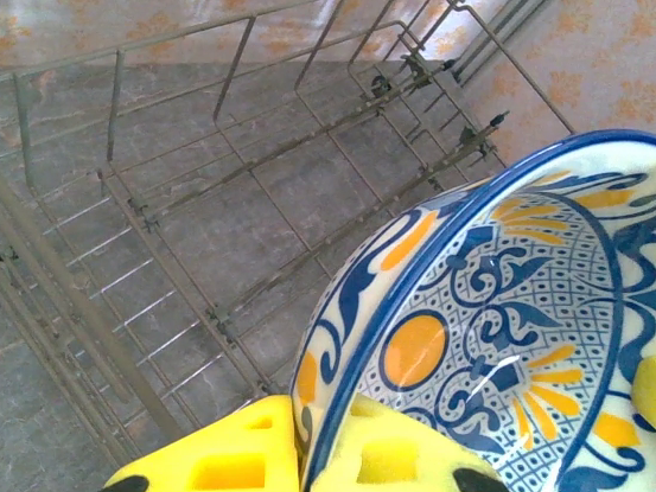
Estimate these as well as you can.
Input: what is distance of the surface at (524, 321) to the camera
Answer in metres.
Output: 0.141 metres
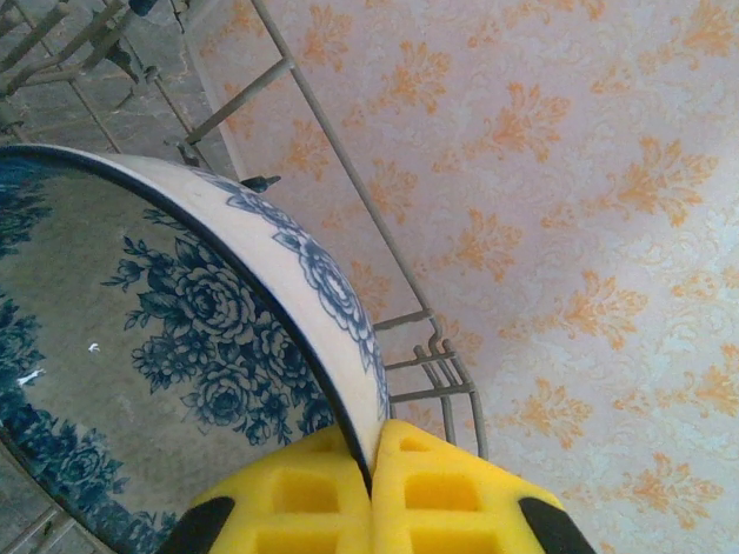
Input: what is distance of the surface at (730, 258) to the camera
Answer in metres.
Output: 0.280 metres
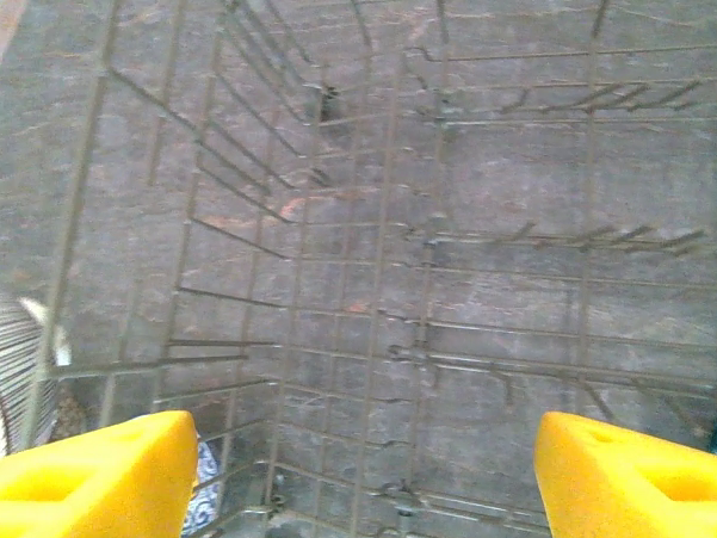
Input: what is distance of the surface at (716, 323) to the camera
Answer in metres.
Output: 0.319 metres
